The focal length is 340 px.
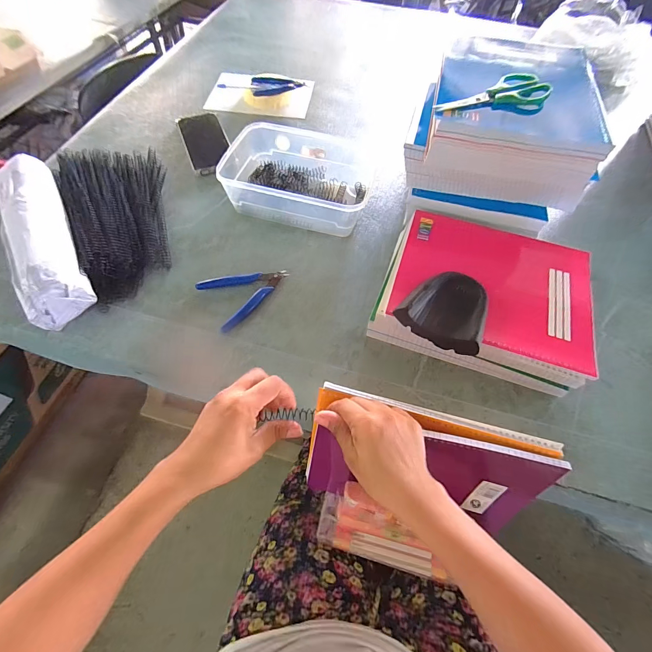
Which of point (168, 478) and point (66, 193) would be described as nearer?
point (168, 478)

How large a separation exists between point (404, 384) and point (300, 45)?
39.21 inches

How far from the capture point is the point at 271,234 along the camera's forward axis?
0.547 metres

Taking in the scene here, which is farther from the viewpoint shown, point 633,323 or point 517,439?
point 633,323

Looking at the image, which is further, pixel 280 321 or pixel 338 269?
pixel 338 269

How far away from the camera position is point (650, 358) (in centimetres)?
44.1

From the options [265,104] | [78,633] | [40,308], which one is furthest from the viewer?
[265,104]

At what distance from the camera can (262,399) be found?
300mm

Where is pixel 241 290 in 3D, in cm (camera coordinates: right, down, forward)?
(-11.9, -5.0, 48.1)

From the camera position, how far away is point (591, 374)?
1.278 ft

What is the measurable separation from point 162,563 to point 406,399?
1.013 meters

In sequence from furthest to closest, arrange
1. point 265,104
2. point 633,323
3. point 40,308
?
1. point 265,104
2. point 633,323
3. point 40,308

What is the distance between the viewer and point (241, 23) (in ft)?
3.152

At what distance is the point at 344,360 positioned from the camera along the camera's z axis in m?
0.436

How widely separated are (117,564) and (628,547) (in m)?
1.387

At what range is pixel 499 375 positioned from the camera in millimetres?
422

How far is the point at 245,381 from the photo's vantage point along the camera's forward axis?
0.319 meters

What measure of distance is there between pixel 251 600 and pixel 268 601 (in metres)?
0.026

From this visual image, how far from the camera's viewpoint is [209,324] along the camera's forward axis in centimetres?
45.4

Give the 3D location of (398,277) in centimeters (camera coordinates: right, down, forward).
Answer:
(9.7, -6.5, 45.3)

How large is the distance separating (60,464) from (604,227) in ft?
5.674

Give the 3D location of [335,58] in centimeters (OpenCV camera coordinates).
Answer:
(2.5, -70.7, 89.8)

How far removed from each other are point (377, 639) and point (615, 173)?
2.793 ft
